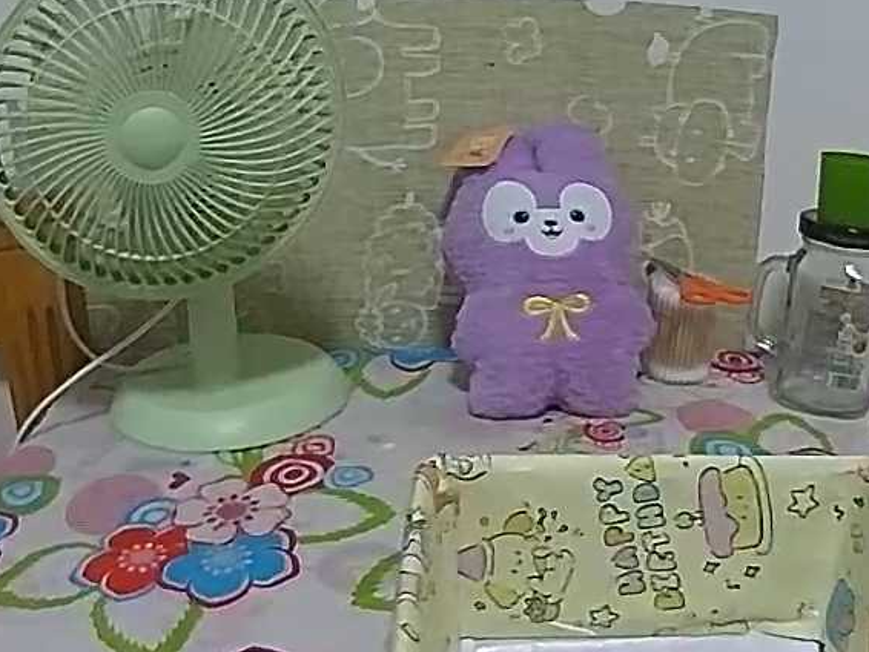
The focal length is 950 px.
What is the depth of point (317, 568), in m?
0.484
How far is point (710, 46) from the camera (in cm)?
69.6
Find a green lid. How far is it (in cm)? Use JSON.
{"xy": [852, 194], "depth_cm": 61.6}
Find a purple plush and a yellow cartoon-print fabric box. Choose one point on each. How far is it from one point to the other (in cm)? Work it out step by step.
Purple plush: pixel (553, 326), depth ≈ 63.6 cm
Yellow cartoon-print fabric box: pixel (519, 546), depth ≈ 39.5 cm
Difference in the image plane ≈ 12.0 cm
Depth difference = 63.6 - 39.5 = 24.1 cm
Straight-line distance = sqrt(difference in the image plane^2 + depth difference^2) = sqrt(12.0^2 + 24.1^2) = 26.9 cm
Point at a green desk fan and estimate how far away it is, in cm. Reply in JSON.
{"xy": [161, 83], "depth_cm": 46.6}
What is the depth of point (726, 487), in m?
0.391
